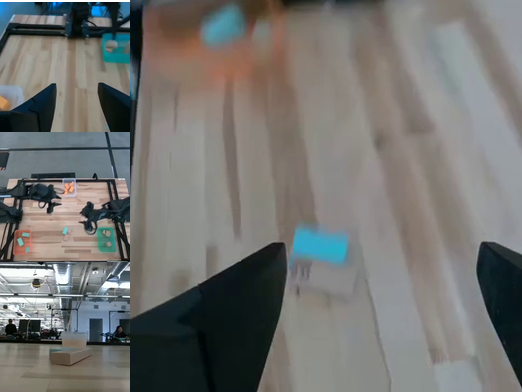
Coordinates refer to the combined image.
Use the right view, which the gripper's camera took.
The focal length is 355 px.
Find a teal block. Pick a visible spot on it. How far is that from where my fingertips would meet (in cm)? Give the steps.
Where the fingertips would meet: at (383, 258), depth ≈ 10.9 cm
Teal block: at (320, 247), depth ≈ 39.1 cm
Ahead = object depth - fingertip depth = 39.1 - 10.9 = 28.2 cm
Right of the fingertips ≈ -4.1 cm
Down from the fingertips ≈ 3.6 cm
Distance = sqrt(ahead^2 + right^2 + down^2) = sqrt(28.2^2 + (-4.1)^2 + 3.6^2) = 28.7 cm
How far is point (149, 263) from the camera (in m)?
0.413
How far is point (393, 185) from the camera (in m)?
0.433
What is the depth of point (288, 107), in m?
0.502
